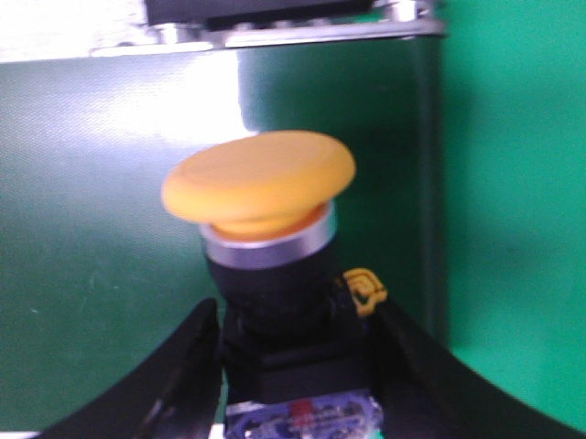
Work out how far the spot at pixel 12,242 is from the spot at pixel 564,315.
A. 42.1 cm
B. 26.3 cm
B. 26.3 cm
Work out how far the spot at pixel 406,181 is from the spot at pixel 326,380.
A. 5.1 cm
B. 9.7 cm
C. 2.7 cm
B. 9.7 cm
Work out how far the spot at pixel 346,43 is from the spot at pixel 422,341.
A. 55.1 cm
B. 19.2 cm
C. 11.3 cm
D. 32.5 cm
C. 11.3 cm
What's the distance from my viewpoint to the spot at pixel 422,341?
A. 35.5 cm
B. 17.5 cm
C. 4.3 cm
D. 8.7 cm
D. 8.7 cm
